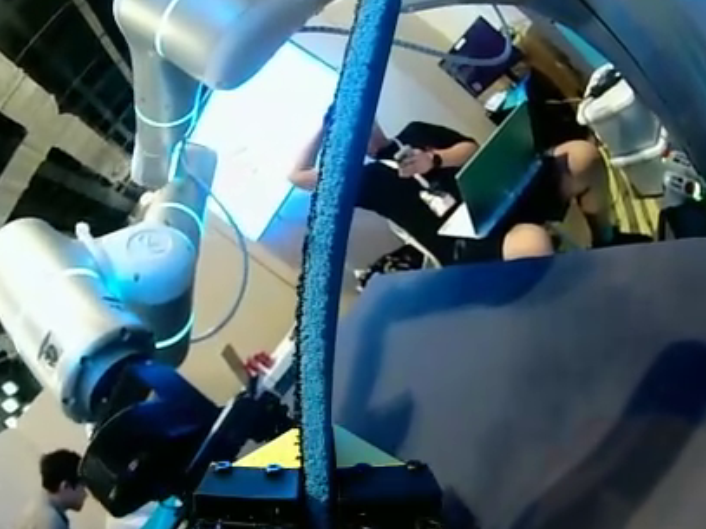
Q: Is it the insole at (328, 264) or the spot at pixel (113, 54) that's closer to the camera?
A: insole at (328, 264)
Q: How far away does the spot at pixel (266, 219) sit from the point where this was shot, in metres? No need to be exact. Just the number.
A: 1.99
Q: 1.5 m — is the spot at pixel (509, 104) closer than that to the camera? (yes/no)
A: No
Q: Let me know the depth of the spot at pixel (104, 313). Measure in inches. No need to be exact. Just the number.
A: 8
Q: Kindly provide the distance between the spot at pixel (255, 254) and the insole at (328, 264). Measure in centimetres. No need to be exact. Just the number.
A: 227
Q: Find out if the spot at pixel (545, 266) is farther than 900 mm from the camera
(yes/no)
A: No
